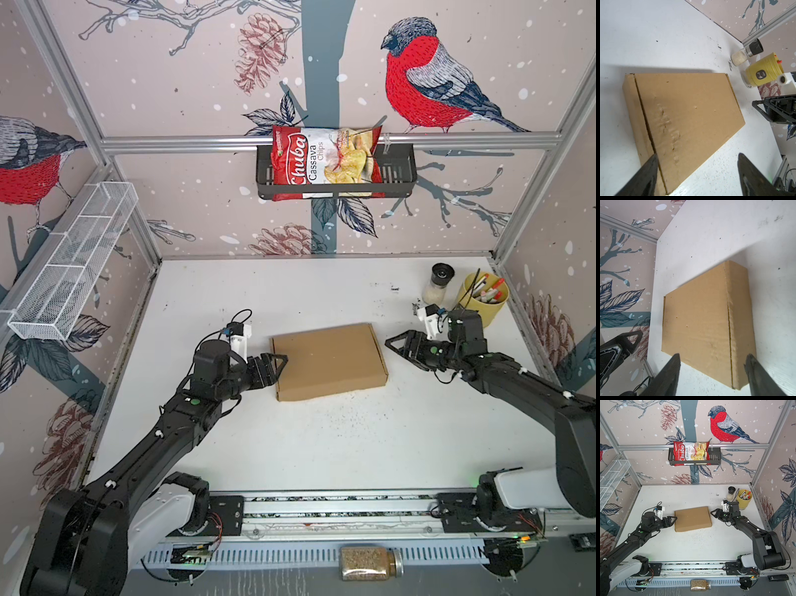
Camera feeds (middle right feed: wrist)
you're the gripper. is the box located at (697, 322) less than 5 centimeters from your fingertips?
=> Nope
